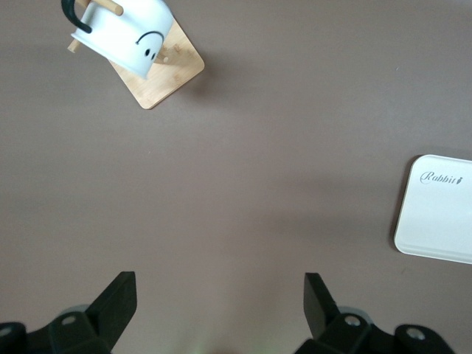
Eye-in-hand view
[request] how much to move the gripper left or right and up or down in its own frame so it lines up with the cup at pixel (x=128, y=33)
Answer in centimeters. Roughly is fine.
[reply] left: 11 / up: 21
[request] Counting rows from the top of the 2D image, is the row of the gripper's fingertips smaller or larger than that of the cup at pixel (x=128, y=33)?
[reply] larger
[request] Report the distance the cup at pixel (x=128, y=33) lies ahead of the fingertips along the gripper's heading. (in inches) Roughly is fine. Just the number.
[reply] 7
